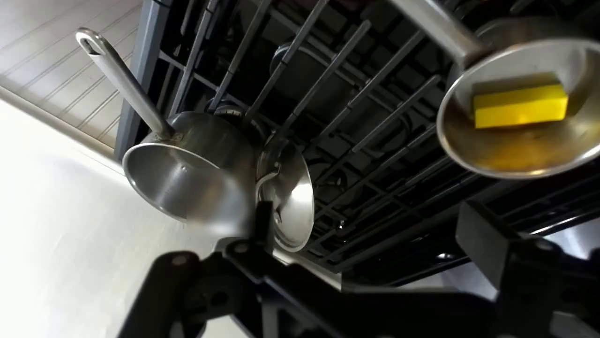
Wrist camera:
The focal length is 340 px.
**What's the grasp width for the yellow block @ [521, 108], in inches?**
1.5 in

**Of the metal lid @ [298, 196] and the yellow block @ [521, 108], which lies nearer to the camera?**
the yellow block

**Judging from the image, how far is the yellow block @ [521, 108] from the metal lid @ [298, 196], in inches?**
11.6 in

